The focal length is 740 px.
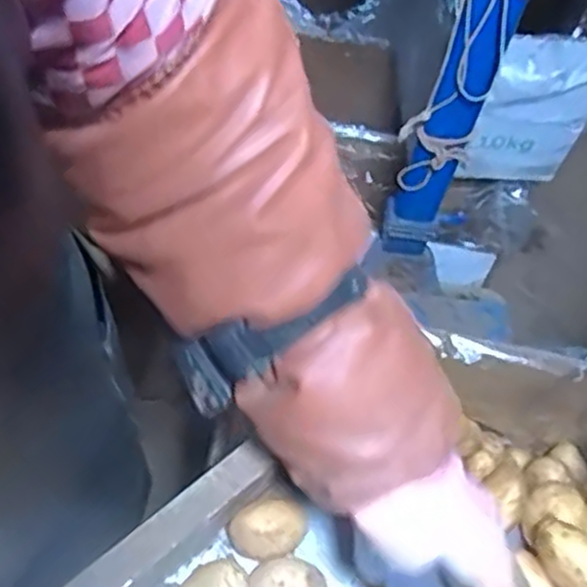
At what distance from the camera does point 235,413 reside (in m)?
0.609

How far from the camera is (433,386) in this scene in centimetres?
39.2

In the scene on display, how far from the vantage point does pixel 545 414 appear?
76.4 centimetres

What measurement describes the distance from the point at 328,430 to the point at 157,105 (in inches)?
7.25

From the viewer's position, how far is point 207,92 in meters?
0.303

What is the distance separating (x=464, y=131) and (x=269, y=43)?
0.599 m

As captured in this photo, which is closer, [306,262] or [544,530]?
[306,262]

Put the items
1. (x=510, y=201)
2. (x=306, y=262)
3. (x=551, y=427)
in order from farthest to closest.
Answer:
1. (x=510, y=201)
2. (x=551, y=427)
3. (x=306, y=262)

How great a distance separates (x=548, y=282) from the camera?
1.701 m

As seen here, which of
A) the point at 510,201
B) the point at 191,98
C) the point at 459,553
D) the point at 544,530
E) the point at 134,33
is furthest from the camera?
the point at 510,201

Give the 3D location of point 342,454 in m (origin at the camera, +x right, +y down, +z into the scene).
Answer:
(0.025, 0.083, 0.381)

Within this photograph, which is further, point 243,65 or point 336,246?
point 336,246

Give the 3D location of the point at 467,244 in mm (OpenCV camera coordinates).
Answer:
(272, -77, 1170)

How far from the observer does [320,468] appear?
0.389m

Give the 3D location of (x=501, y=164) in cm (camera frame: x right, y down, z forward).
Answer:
(34.6, -21.7, 125.3)

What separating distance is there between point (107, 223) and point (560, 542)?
0.344 metres

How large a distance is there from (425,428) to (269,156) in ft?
0.521

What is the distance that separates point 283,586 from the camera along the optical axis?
1.512 ft

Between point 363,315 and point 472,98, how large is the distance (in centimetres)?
52.6

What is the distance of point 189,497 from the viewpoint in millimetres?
470

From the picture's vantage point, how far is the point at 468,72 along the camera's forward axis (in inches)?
31.79

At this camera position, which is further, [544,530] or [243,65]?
[544,530]

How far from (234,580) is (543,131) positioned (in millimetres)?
943
